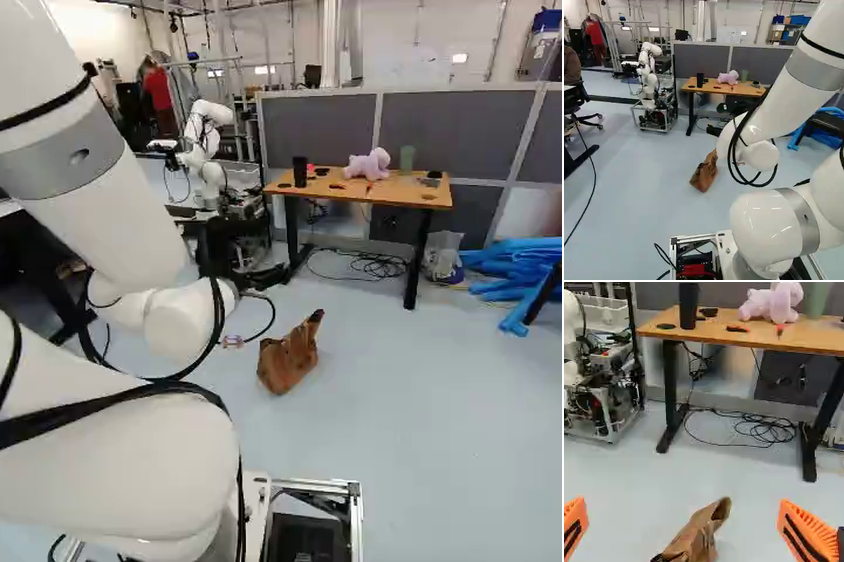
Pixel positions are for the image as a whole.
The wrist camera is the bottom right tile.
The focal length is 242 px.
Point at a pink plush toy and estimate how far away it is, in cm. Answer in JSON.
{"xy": [775, 302], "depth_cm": 110.3}
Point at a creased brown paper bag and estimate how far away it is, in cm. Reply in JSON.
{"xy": [688, 556], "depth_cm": 75.0}
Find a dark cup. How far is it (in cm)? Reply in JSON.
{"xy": [686, 306], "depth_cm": 95.6}
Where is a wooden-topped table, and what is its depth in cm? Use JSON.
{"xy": [836, 345], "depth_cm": 93.4}
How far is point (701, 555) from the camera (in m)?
0.843
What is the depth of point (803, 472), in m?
1.324
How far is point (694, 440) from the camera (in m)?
1.573
